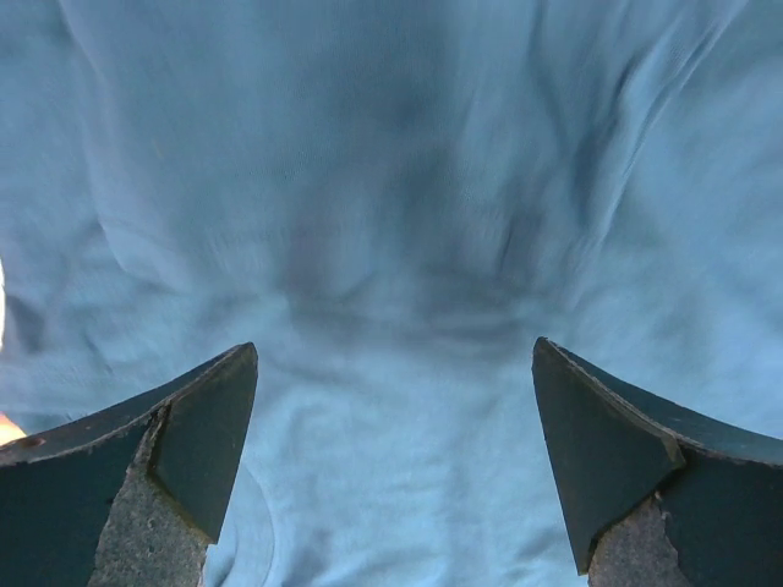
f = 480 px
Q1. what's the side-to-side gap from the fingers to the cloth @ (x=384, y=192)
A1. Left: 0.003 m

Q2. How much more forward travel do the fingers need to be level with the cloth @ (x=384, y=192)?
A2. 0.043 m

